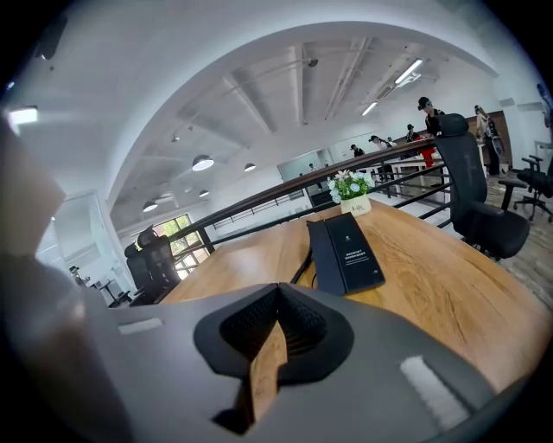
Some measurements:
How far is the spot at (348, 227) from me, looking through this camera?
About 298 millimeters from the camera.
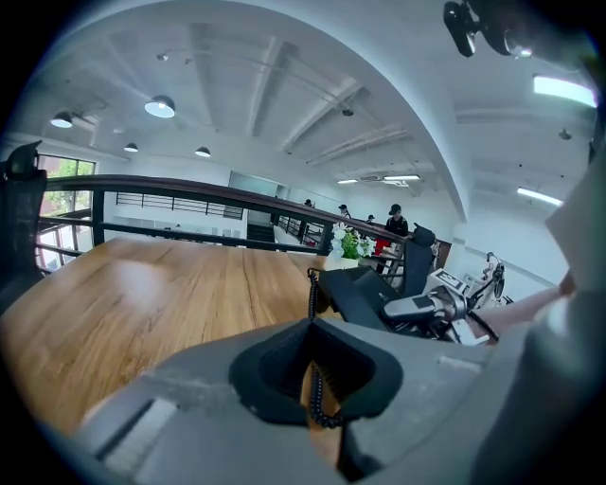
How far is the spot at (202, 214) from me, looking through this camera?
About 4762 millimeters from the camera.
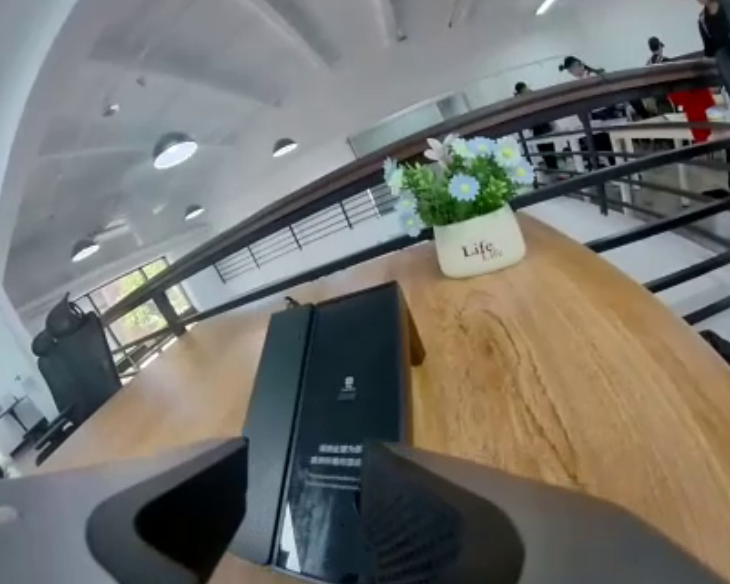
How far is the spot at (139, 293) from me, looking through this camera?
About 928 millimeters from the camera.
